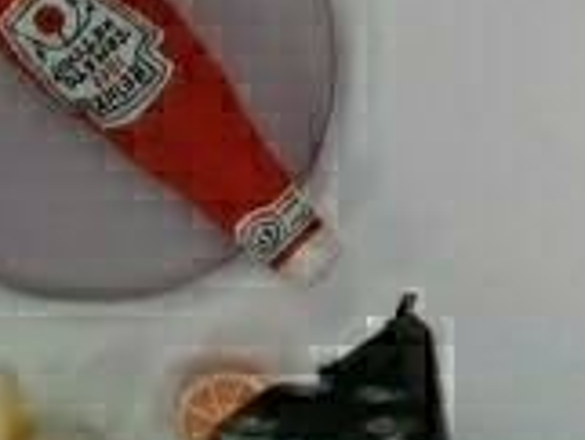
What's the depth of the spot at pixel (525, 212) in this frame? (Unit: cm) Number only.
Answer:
56.8
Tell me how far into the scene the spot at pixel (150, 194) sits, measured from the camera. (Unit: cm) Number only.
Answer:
56.8
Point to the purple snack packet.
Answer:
Not in this picture.
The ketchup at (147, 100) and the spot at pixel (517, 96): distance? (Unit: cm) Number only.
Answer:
18.9
